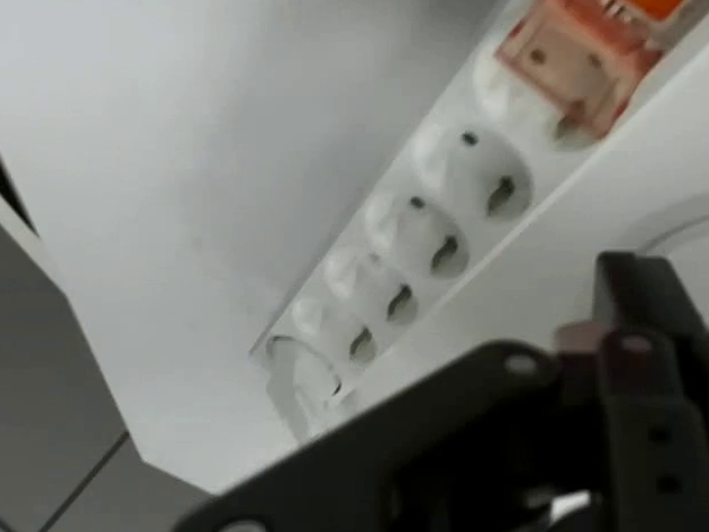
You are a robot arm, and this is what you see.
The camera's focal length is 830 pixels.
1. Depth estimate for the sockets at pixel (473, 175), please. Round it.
0.26 m.
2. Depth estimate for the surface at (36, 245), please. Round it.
1.04 m.
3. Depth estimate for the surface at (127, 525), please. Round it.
1.17 m.
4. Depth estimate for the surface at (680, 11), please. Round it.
0.18 m.
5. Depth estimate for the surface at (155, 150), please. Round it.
0.40 m.
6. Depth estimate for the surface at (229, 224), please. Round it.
0.42 m.
